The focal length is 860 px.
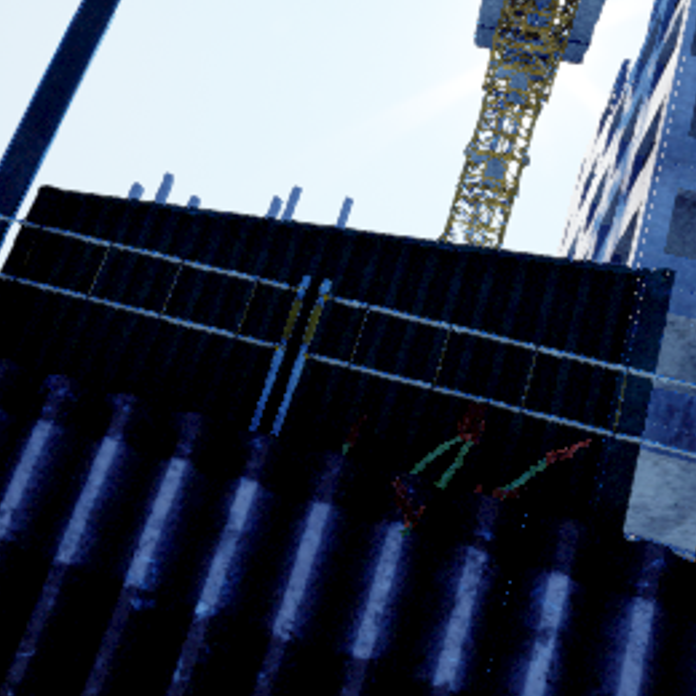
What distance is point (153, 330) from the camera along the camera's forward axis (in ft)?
25.7

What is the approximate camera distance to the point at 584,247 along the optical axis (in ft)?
122

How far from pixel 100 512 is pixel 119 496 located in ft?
0.57

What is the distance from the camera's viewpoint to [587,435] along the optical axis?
271 inches

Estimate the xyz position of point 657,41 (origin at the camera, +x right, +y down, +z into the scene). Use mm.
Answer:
(10792, -10768, 34397)

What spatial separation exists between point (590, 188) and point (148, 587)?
39514mm

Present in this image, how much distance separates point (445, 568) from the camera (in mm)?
5418

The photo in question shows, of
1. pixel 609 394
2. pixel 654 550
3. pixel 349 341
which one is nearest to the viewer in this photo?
pixel 654 550

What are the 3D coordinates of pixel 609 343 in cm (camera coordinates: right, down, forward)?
(201, 2, 723)

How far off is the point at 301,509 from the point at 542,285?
10.5ft

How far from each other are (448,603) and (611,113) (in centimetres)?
4108

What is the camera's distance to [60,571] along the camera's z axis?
5.23 metres

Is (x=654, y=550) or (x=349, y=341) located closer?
(x=654, y=550)

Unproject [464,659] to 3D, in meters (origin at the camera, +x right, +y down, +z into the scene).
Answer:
(0.67, 1.89, 5.12)

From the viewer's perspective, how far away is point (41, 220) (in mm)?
8654

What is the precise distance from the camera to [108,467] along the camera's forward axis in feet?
18.3

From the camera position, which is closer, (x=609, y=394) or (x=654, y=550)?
(x=654, y=550)

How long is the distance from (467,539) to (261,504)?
4.35 ft

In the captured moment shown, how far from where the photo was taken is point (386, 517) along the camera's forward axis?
5492mm

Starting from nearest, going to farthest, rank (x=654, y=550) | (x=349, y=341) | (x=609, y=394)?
(x=654, y=550), (x=609, y=394), (x=349, y=341)

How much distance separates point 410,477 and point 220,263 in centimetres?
344

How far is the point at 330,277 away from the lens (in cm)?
791
